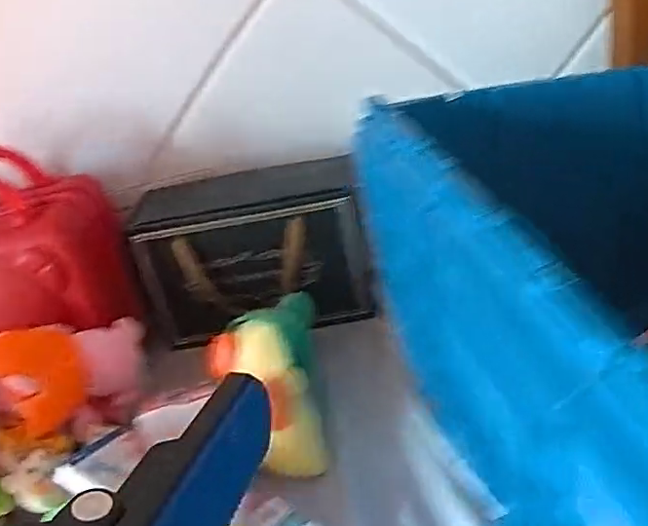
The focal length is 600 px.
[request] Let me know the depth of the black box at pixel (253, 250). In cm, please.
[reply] 69.4 cm.
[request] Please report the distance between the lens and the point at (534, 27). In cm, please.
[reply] 78.3 cm.
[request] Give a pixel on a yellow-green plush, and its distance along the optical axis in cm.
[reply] (285, 377), 53.8 cm
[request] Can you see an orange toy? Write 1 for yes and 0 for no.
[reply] 1
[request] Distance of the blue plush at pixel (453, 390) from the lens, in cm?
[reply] No blue plush visible.
